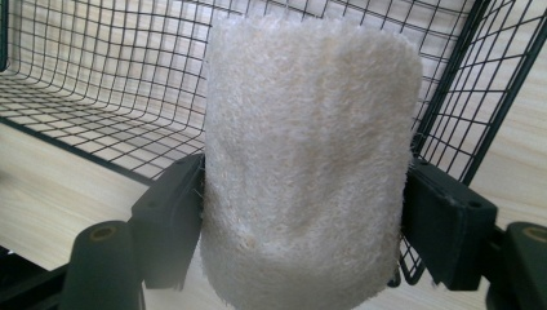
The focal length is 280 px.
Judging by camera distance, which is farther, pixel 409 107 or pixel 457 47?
pixel 457 47

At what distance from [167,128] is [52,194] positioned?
0.16 meters

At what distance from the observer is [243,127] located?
68 mm

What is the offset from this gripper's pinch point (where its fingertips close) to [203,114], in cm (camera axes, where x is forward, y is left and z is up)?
(10.3, 6.2, 4.0)

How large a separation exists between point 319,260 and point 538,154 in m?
0.17

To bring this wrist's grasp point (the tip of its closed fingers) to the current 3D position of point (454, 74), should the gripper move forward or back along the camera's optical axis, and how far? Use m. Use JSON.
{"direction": "forward", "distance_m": 0.052}

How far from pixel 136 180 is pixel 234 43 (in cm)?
11.0

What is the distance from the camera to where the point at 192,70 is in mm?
212

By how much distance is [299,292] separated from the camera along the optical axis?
75 mm

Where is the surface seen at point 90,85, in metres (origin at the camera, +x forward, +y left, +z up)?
(0.242, 0.158, 0.061)

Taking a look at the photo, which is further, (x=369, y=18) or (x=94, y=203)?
(x=94, y=203)

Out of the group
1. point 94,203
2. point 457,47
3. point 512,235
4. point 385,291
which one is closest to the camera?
point 512,235

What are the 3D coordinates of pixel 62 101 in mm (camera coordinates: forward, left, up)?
(252, 190, 49)

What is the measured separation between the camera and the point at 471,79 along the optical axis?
0.16m

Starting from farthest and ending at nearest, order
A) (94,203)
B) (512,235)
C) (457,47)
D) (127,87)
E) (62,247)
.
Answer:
(62,247)
(94,203)
(127,87)
(457,47)
(512,235)

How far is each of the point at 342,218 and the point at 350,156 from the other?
0.02m

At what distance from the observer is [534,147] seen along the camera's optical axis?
0.16m

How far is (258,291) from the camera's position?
7.6cm

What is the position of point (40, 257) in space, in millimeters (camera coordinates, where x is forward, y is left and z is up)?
(306, 255, -112)

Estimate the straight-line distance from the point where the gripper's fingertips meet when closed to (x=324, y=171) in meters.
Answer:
0.04

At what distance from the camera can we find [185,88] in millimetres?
217

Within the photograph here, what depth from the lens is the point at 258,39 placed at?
61 mm

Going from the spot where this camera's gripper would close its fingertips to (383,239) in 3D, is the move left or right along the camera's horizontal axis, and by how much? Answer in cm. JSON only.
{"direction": "right", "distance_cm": 2.2}

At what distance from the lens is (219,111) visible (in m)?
0.07

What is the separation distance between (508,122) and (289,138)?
6.66 inches

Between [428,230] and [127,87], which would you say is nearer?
[428,230]
